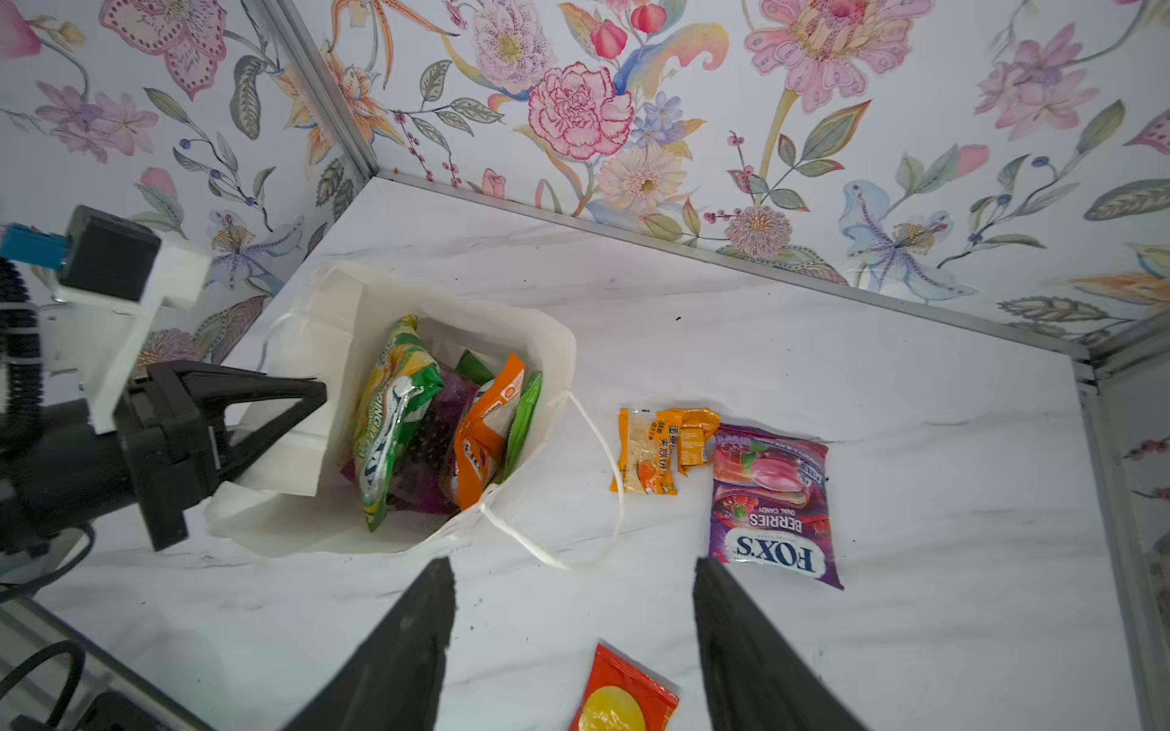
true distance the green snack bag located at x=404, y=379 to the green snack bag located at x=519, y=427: 9.7 cm
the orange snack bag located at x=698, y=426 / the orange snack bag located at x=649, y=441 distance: 6.7 cm
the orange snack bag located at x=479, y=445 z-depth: 34.5 cm
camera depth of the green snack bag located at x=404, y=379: 31.9 cm
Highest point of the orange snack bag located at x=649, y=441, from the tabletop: 2.7 cm
